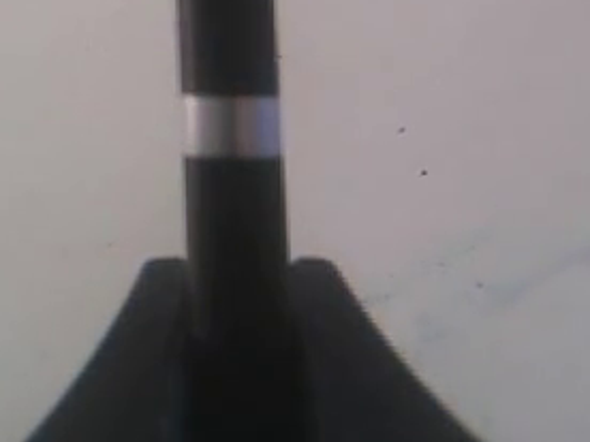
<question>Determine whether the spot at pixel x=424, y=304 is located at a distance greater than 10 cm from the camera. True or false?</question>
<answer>True.</answer>
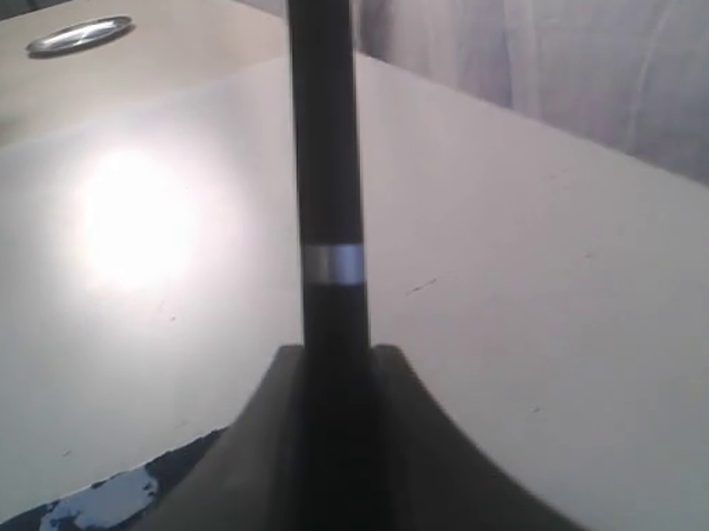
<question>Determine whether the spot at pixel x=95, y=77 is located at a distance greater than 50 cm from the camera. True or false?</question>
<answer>True.</answer>
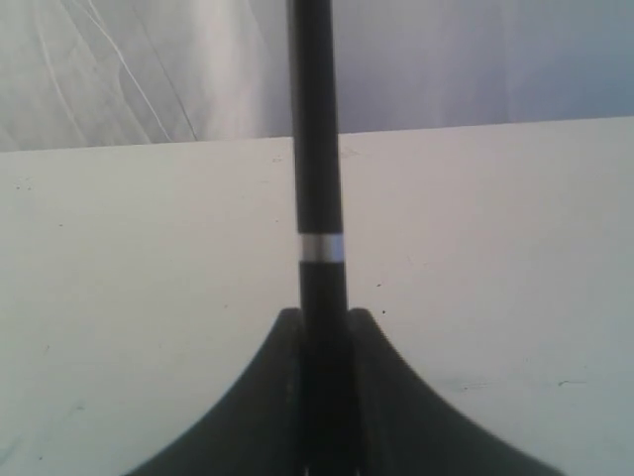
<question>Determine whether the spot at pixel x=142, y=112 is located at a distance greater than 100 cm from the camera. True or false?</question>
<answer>False.</answer>
